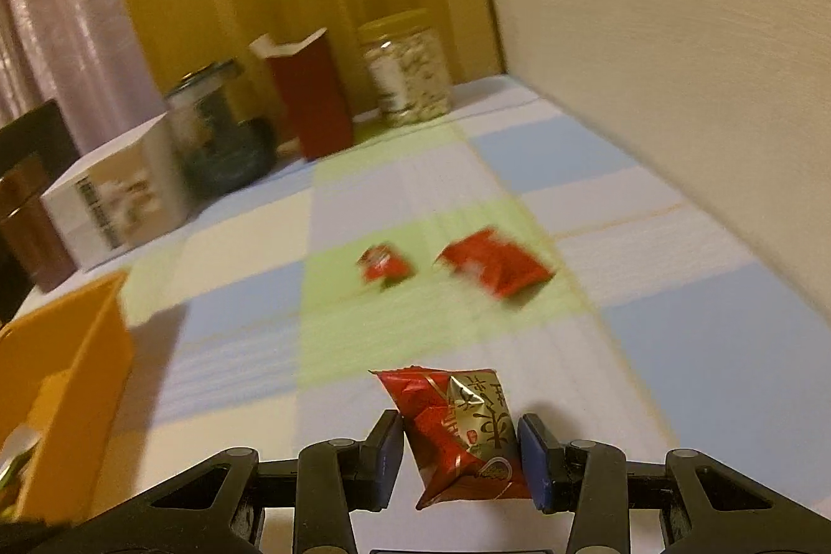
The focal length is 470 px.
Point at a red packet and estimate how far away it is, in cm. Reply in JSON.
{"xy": [460, 424], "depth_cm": 13.3}
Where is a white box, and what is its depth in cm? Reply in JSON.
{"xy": [124, 194], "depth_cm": 46.3}
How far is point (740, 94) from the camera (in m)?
0.22
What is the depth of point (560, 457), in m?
0.10
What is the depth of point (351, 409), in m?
0.24
